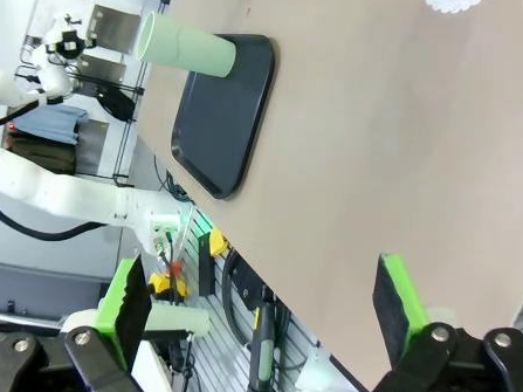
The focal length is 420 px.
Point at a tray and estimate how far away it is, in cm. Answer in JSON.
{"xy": [228, 118], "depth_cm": 69.8}
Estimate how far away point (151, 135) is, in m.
1.097
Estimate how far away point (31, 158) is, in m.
3.932
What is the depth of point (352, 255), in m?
0.407
